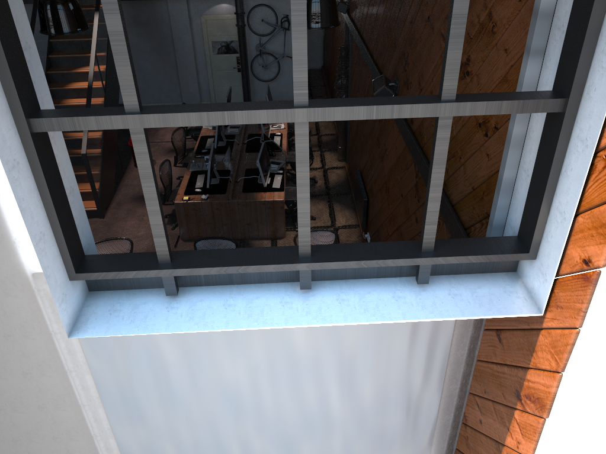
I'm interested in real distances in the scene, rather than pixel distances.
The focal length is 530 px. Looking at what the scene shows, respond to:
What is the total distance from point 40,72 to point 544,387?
9.38 feet

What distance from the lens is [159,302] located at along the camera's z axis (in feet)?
9.03

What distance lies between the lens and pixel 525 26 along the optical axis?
2.69m

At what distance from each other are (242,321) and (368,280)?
2.37 feet

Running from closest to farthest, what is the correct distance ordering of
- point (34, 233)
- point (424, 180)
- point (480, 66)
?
point (34, 233) < point (480, 66) < point (424, 180)

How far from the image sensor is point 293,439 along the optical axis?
13.3 feet

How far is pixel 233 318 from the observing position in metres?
2.64

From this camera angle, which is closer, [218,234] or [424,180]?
[424,180]

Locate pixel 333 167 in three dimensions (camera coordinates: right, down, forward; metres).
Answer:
(0.63, -1.23, 10.80)

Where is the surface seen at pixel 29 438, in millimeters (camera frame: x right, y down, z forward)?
(-2031, 1574, 3897)

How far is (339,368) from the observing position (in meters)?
3.62

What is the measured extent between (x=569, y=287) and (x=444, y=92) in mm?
1049

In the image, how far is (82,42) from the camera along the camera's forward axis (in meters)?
10.1

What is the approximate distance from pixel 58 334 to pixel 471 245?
2.56 m

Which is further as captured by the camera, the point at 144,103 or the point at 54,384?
the point at 144,103

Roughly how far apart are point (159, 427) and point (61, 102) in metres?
7.84

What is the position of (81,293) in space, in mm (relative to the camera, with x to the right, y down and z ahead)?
(-1153, 349, 2734)

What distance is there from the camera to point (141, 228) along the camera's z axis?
355 inches

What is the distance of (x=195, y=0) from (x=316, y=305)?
38.0 ft

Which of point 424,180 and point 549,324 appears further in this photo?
point 424,180

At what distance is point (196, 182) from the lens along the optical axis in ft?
28.9

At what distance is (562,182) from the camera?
237 cm

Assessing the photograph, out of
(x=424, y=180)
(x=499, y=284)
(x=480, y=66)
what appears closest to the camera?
(x=499, y=284)
